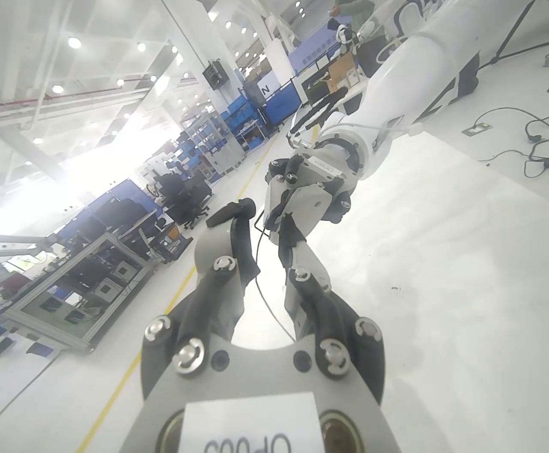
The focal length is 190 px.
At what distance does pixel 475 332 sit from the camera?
0.210 m

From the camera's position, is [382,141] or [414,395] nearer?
[414,395]

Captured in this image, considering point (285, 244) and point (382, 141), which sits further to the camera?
point (382, 141)

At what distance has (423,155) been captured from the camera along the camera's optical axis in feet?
1.552

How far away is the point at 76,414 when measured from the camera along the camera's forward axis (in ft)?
5.267

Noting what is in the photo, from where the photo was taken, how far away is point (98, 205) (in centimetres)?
300.9

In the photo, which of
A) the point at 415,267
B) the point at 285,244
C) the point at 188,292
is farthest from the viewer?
the point at 188,292

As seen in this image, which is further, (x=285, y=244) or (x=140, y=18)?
(x=140, y=18)

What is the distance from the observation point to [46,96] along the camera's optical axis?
4.123m

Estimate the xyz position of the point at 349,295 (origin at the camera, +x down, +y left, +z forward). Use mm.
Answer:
(120, -145, 326)

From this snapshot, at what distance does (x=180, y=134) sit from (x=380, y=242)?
227.56 inches

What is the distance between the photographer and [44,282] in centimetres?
218.2

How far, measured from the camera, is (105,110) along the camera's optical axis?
505.1 cm

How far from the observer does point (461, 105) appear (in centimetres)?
178.0

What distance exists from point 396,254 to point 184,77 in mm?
7189

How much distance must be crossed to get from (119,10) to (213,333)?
6306 mm

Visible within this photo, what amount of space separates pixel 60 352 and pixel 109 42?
5919 mm

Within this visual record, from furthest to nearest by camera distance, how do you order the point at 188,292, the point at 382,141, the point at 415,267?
the point at 188,292
the point at 415,267
the point at 382,141

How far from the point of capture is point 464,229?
0.962 feet

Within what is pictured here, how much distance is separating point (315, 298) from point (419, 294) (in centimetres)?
27.9

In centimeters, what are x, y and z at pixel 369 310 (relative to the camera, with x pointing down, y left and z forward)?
(13.0, -15.9, 29.1)

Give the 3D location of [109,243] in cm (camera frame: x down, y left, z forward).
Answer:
(27.1, 225.3, 278.7)

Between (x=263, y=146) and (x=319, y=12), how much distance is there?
375.4 cm
